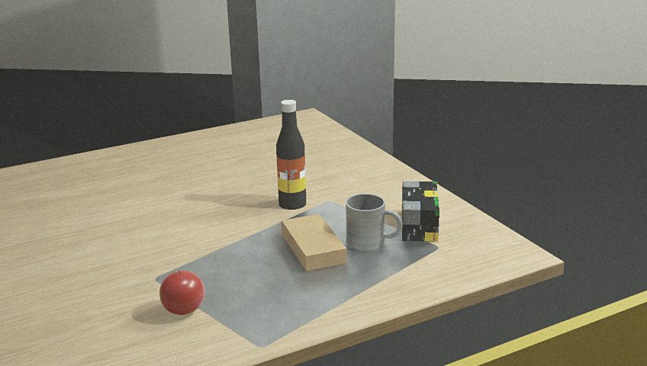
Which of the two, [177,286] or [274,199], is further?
[274,199]

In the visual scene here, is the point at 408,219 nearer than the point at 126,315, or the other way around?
the point at 126,315

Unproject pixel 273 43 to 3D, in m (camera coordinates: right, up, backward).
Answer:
(-0.174, 0.488, -2.834)

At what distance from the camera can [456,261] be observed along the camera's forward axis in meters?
1.518

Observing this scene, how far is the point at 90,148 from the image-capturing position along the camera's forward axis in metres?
3.928

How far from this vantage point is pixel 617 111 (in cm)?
424.7

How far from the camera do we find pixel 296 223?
1.599 m

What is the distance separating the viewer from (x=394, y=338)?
8.060 feet

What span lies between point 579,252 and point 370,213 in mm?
1626

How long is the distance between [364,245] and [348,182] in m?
0.319

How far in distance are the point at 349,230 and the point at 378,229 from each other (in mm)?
57

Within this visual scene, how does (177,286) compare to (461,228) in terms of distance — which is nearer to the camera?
(177,286)

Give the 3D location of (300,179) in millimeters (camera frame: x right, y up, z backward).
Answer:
(-47, 7, -1709)

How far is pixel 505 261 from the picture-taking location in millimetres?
1515

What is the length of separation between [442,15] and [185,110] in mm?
1556

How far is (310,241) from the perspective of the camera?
153.2 centimetres

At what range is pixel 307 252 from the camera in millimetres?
1492
